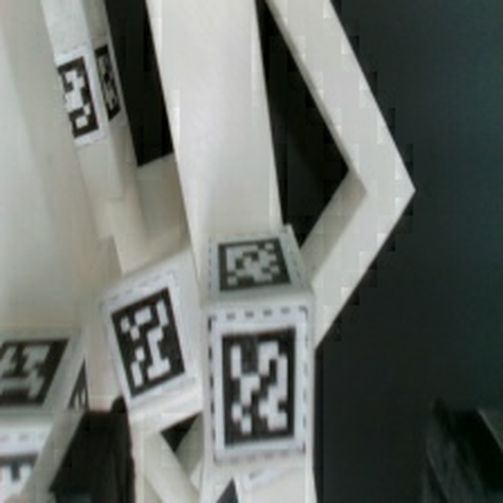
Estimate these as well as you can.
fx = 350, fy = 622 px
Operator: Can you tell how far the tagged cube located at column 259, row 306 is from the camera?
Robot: The tagged cube located at column 259, row 306 is at a depth of 8.3 centimetres.
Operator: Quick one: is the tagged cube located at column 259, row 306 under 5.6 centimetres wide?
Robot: yes
